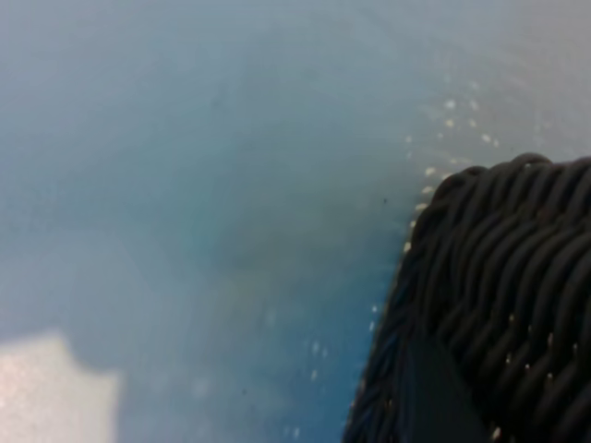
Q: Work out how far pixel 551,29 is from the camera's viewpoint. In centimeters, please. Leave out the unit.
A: 11.3
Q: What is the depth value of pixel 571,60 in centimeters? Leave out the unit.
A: 11.8
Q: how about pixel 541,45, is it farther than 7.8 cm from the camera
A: Yep
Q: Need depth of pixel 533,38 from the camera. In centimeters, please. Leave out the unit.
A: 11.1
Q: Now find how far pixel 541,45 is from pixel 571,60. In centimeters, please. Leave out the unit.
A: 1.2
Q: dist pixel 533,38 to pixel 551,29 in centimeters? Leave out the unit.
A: 0.7
